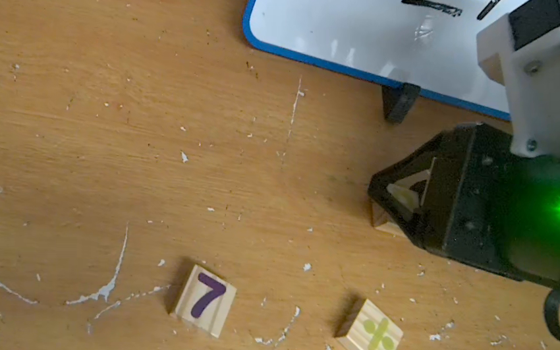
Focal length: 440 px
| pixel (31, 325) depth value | 218 mm |
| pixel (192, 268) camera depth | 272 mm |
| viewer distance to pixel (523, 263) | 234 mm |
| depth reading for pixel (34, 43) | 276 mm |
